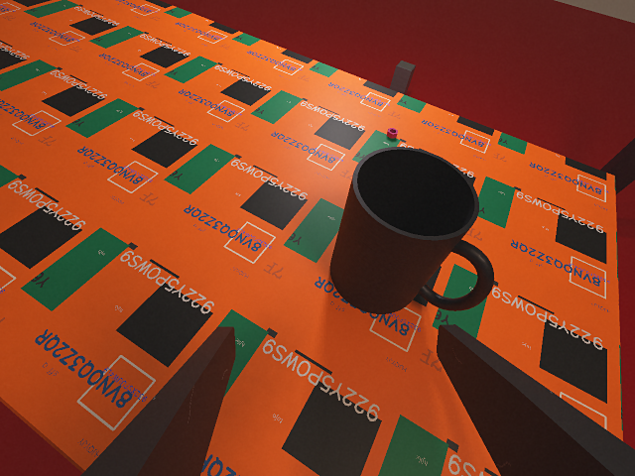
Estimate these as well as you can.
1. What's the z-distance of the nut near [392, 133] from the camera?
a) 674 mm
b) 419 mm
b
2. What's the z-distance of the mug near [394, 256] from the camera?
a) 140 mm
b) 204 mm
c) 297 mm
b
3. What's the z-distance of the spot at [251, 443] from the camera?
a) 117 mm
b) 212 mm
b
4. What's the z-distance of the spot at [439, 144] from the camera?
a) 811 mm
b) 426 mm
b
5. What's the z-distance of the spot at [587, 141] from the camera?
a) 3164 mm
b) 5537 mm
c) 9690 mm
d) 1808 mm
d
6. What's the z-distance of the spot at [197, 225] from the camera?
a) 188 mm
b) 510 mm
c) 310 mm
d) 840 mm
c
